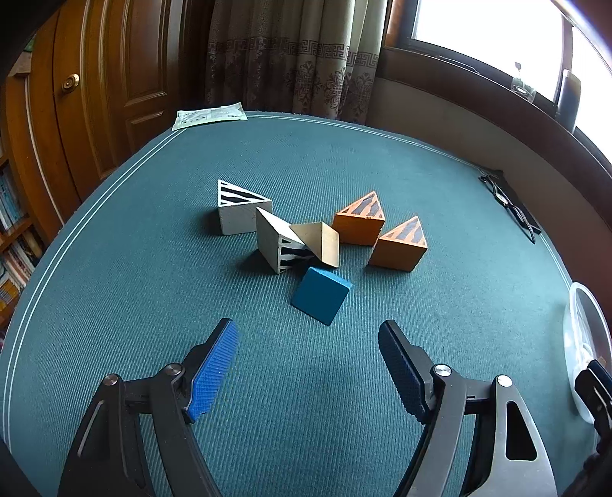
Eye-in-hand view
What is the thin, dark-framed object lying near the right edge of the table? It is a pair of glasses.
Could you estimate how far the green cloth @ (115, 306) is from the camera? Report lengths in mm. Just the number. 126
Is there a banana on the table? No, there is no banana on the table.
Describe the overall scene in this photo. A gripper with two dark fingers reaches over a teal-covered table, where a small group of painted and wooden blocks sits near the middle. Around the table are a wooden door, a patterned curtain, a bright window and some bookshelves.
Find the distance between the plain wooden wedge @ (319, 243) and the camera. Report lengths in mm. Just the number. 152
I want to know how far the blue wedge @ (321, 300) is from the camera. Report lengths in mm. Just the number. 143
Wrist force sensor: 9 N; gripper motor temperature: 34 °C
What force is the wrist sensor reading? 9 N
